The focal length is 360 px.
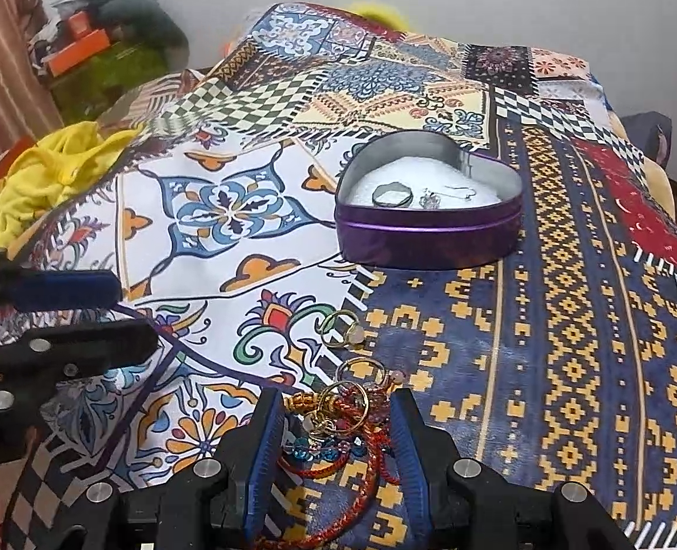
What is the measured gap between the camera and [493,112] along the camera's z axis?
0.29 meters

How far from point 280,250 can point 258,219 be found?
0.04 meters

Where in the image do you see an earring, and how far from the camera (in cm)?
(432,199), 17.9 cm

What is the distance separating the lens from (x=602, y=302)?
14.4 cm

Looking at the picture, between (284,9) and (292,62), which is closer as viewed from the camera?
(292,62)

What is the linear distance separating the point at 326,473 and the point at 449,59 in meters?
0.77

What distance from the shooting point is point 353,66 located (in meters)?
0.36

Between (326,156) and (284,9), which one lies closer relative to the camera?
(326,156)

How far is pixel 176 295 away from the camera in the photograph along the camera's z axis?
0.16 metres

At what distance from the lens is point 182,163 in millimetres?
241

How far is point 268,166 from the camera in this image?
264 mm

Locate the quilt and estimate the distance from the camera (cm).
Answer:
[579, 333], 13.4 cm

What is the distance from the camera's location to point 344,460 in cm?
11.4

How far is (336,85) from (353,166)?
18.3 cm

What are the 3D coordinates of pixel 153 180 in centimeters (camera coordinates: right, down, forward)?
(-12.8, -6.9, 22.5)

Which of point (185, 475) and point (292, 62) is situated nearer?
point (185, 475)

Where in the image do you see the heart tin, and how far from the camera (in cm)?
(432, 240), 16.3 cm

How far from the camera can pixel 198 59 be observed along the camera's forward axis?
1.46m

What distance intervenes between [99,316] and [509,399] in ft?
0.60

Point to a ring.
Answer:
(390,196)

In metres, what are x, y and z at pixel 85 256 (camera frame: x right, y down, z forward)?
(-0.142, -0.014, 0.170)
